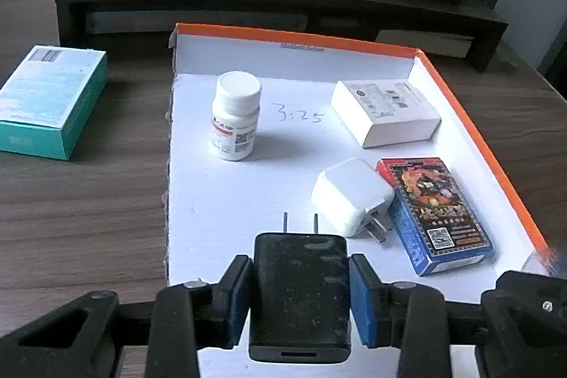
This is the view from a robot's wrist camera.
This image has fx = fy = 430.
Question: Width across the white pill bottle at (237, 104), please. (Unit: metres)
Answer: Roughly 0.031 m.

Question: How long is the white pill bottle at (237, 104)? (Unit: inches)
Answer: 2.5 in end to end.

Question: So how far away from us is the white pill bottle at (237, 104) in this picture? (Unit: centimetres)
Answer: About 27.2 cm from the camera.

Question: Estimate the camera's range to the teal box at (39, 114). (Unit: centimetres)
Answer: The camera is 25.7 cm from the teal box at (39, 114).

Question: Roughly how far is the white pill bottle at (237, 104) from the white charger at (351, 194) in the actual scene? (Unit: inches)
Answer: approx 3.7 in

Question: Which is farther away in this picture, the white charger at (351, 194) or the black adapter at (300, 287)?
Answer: The white charger, it's more distant.

